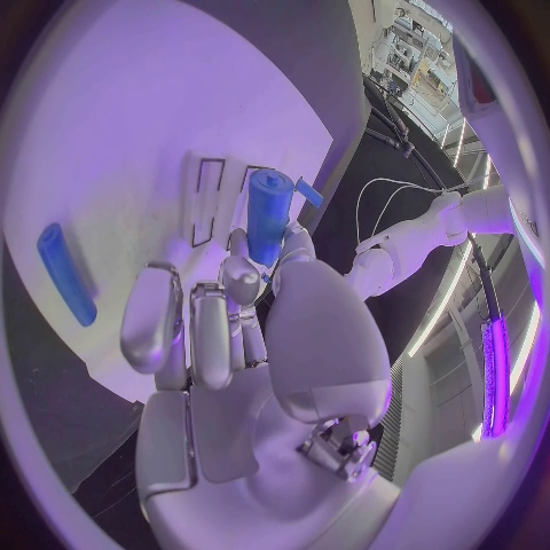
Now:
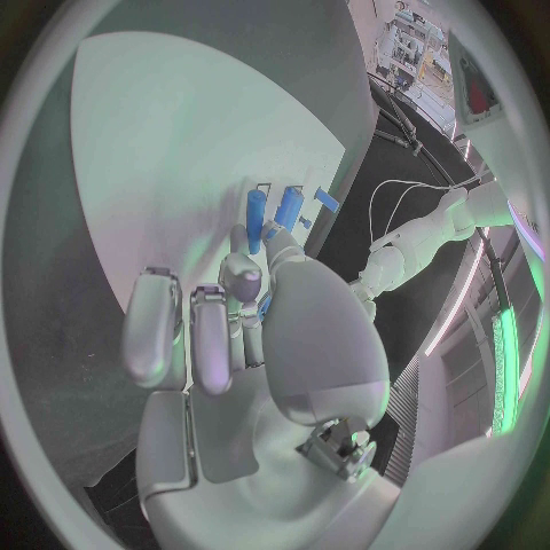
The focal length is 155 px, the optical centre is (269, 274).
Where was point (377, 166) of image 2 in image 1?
[366, 165]
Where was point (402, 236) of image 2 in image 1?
[391, 238]
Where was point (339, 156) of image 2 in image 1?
[327, 146]
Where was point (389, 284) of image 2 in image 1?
[376, 288]
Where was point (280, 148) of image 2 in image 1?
[247, 120]
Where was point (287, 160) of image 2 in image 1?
[258, 139]
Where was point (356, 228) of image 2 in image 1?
[342, 227]
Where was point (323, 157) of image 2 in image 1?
[308, 143]
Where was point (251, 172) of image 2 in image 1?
[204, 148]
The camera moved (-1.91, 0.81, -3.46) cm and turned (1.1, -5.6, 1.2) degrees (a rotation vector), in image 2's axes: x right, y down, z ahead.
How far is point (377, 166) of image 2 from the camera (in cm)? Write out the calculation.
Match in image 1: (366, 165)
Lens distortion: too large to triangulate
Depth by eye ≈ 52.4 cm
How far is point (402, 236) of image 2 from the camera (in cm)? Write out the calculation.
Match in image 1: (391, 238)
Lens distortion: too large to triangulate
Depth by eye ≈ 30.1 cm
